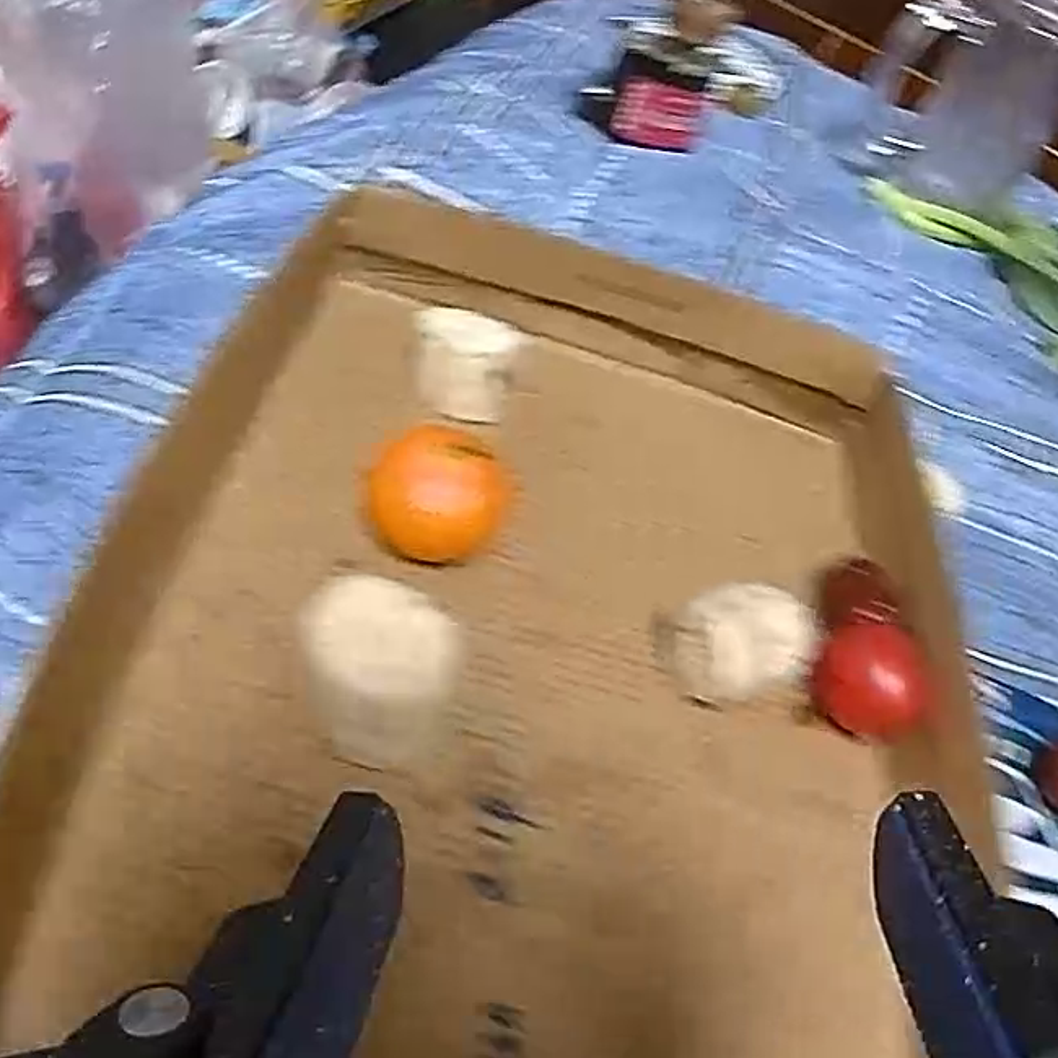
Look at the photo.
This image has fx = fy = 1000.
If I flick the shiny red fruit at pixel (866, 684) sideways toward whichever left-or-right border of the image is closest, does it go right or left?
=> right
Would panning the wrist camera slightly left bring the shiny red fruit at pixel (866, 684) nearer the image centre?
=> no
